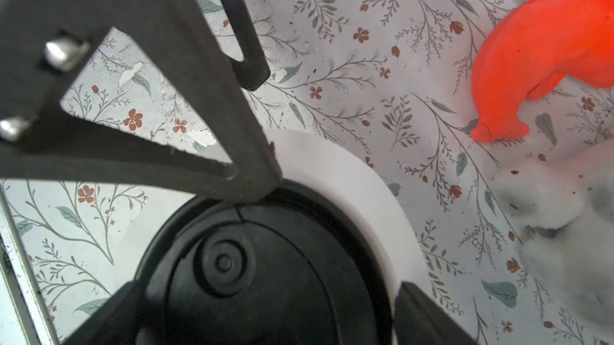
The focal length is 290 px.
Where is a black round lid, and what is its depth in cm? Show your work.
Pixel: (266, 320)
Opposite edges: (144, 291), (385, 291)
Span in pixels = 385 - 144 = 241 px
Physical span ≈ 7.8 cm
Distance = focal length × physical span / span in pixels = 290 × 7.8 / 241 = 9.4 cm
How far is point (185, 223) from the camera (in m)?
0.099
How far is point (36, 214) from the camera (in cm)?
27.1
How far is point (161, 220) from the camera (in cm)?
10.4
